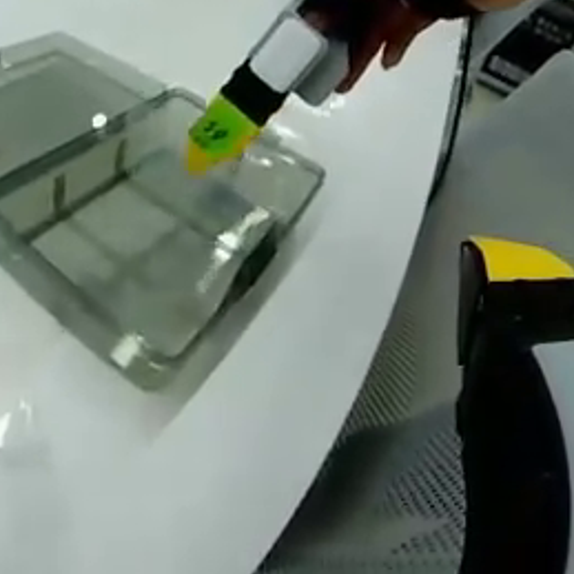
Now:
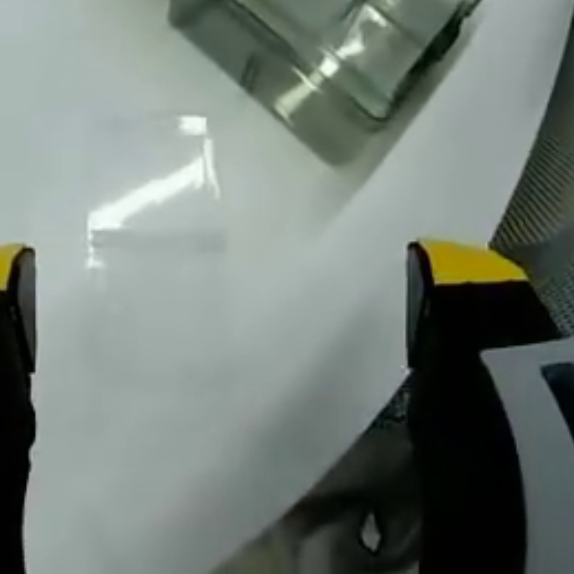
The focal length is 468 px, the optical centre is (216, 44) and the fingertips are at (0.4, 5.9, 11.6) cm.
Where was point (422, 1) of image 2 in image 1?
[244, 220]
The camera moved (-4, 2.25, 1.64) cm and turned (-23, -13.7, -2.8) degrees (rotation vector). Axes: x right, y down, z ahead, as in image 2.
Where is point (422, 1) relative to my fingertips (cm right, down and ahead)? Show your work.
Match in image 1: (244, 220)
Lens distortion: too large to triangulate
Depth ≈ 27.0 cm
Right of the camera ≈ 12.7 cm
Down from the camera ≈ -2.7 cm
From the fingertips = (right, down, depth) − fingertips = (12.7, -2.7, 27.0) − (0.4, 5.9, 11.6) = (12.3, -8.6, 15.4) cm
Would the fingertips close on that exact spot? no
